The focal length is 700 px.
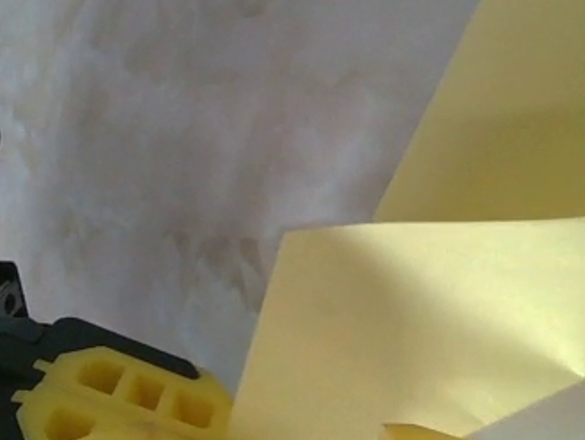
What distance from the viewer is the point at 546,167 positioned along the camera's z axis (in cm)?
11.7

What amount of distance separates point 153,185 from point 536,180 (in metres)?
0.153

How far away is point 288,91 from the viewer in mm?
188

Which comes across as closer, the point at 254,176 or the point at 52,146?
the point at 254,176

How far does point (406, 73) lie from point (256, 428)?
8.5cm

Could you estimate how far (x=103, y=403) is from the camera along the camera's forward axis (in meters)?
0.158

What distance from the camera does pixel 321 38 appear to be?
0.584 feet

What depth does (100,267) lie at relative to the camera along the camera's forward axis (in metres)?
0.271

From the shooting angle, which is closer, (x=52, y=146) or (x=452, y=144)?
(x=452, y=144)

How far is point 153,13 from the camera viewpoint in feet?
0.818

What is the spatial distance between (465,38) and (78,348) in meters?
0.114

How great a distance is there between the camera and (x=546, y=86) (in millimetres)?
119

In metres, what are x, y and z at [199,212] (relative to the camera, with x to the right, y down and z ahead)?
(-0.029, -0.003, 0.218)

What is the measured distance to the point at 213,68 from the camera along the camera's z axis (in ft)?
0.710

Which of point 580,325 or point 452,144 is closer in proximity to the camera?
point 580,325

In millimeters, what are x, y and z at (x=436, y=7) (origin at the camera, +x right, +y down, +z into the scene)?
(31, -46, 150)
